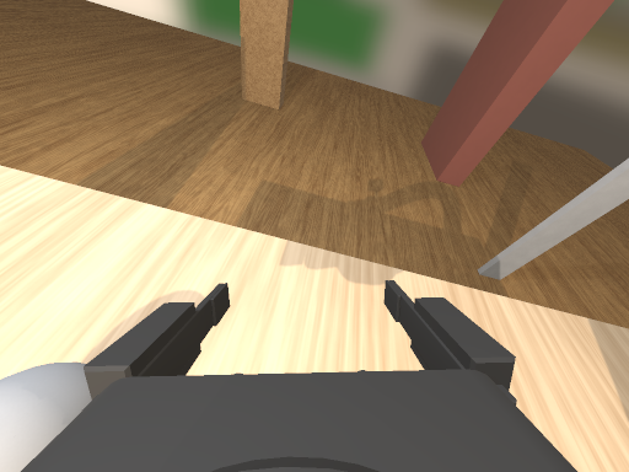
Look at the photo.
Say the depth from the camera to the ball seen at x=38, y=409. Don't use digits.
ten centimetres

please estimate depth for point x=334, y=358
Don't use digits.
twenty centimetres

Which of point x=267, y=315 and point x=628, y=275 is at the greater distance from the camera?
point x=628, y=275

